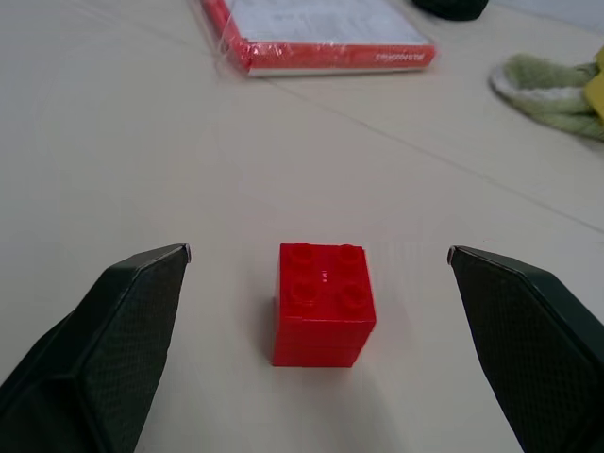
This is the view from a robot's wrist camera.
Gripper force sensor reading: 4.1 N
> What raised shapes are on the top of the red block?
four round studs
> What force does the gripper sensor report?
4.1 N
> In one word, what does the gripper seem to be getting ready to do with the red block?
grasping
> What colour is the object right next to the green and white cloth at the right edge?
yellow
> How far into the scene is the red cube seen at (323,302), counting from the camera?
4.9 in
